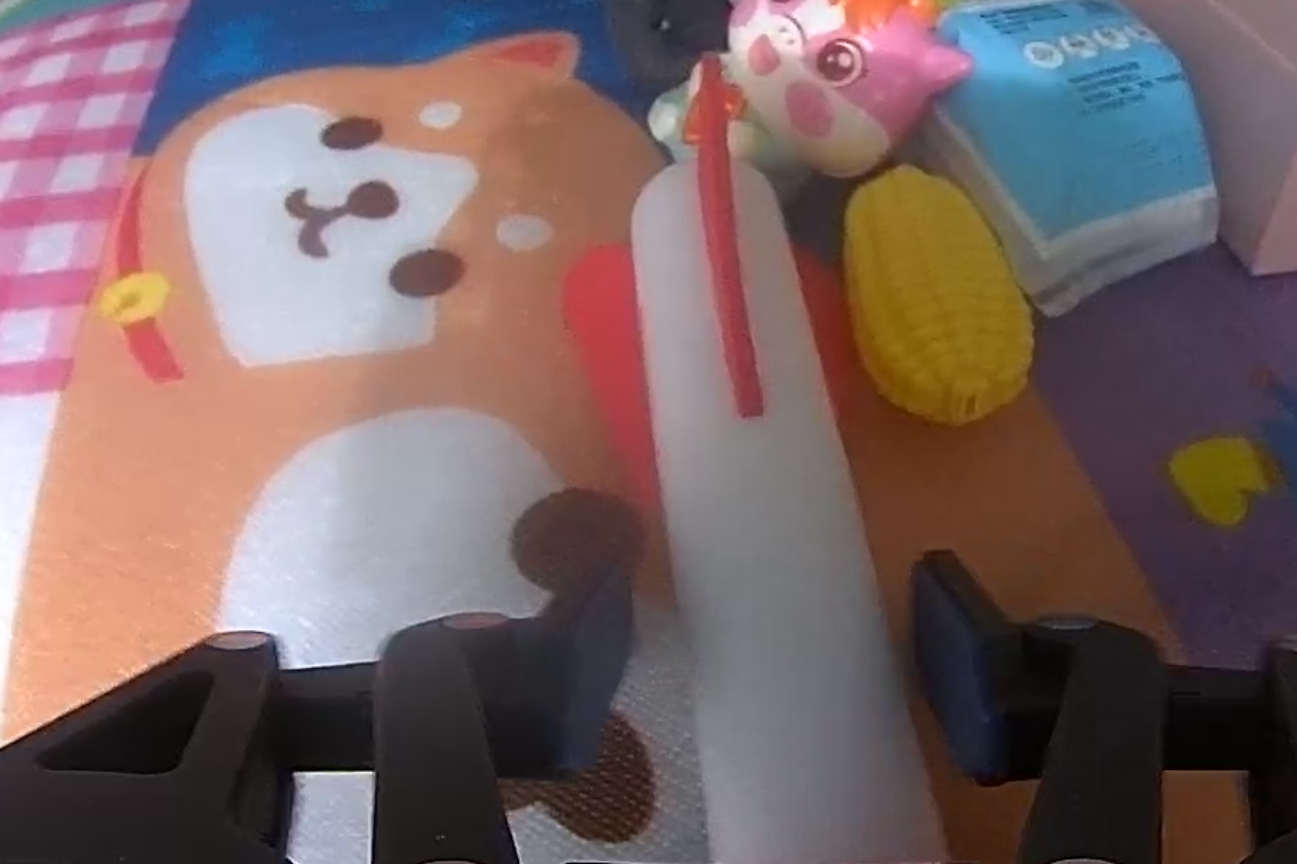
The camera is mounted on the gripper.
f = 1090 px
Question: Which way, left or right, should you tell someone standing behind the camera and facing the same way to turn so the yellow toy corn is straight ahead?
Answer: right

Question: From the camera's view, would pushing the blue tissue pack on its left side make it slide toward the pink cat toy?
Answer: no

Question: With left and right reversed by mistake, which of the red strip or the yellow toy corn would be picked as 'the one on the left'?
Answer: the yellow toy corn

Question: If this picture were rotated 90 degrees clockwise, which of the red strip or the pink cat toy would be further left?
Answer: the red strip

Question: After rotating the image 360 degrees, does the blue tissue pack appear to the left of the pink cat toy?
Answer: no

